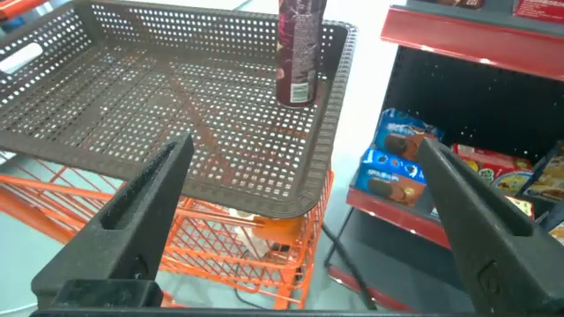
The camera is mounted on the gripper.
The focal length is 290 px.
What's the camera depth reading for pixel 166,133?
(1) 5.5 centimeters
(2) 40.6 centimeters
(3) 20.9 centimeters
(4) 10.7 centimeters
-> 2
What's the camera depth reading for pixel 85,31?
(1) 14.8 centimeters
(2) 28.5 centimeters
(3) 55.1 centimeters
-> 3
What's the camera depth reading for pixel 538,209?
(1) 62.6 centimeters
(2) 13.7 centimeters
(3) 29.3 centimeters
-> 1
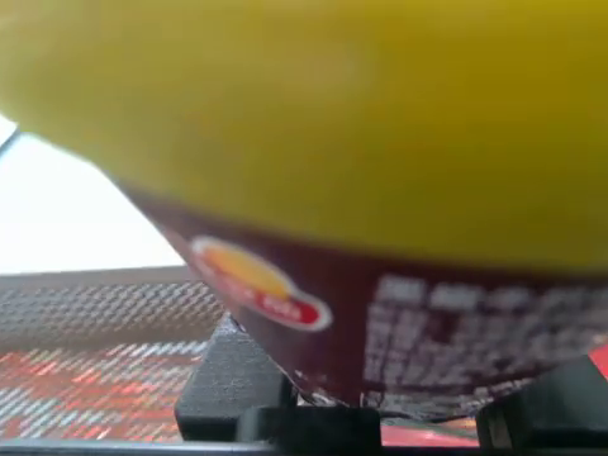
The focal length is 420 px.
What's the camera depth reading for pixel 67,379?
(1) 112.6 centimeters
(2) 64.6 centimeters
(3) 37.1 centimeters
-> 3
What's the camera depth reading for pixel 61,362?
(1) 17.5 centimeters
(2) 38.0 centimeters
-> 2
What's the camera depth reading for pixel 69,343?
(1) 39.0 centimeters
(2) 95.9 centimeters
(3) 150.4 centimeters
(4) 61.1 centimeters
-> 1
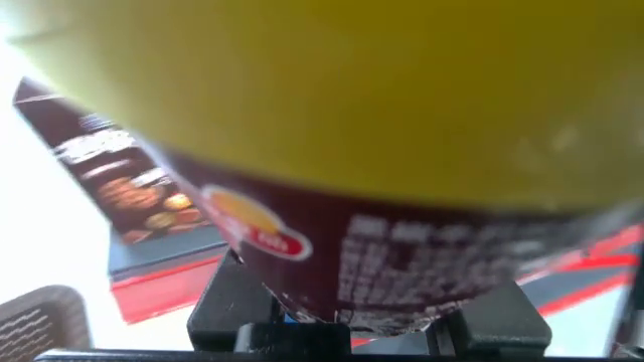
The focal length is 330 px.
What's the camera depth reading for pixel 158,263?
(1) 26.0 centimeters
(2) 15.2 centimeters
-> 1
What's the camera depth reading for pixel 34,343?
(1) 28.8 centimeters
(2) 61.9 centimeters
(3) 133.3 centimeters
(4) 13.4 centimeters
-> 1
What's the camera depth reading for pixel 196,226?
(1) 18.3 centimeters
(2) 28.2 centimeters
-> 2
